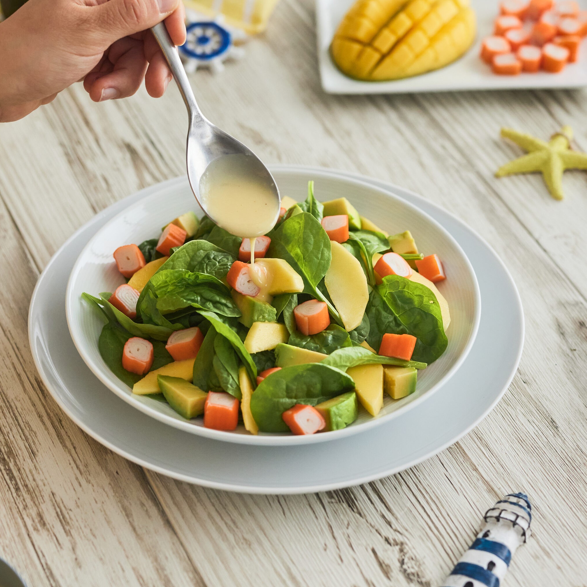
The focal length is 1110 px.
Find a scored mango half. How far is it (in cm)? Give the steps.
Position in the image: (404, 26)
Edges: (333, 56), (469, 1)
Span in pixels = √((469 - 333)² + (56 - 1)²) = 147 px
Actual span ≈ 10.4 cm
Distance = focal length · actual span / span in pixels = 1110 · 10.4 / 147 = 78.5 cm
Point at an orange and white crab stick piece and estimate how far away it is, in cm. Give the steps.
Position in the image: (304, 419)
Edges: (282, 415), (325, 424)
Span in pixels = √((325 - 282)² + (424 - 415)²) = 44 px
Actual span ≈ 2.1 cm
Distance = focal length · actual span / span in pixels = 1110 · 2.1 / 44 = 53.0 cm
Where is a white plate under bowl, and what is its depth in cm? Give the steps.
Position in the image: (284, 462)
Edges: (50, 392), (510, 380)
Span in pixels = √((510 - 50)² + (392 - 380)²) = 460 px
Actual span ≈ 22.7 cm
Distance = focal length · actual span / span in pixels = 1110 · 22.7 / 460 = 54.8 cm
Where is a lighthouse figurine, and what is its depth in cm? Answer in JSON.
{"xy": [487, 560], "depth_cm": 50.5}
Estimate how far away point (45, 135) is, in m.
0.779
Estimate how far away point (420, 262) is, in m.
0.599
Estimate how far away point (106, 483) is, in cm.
55.2
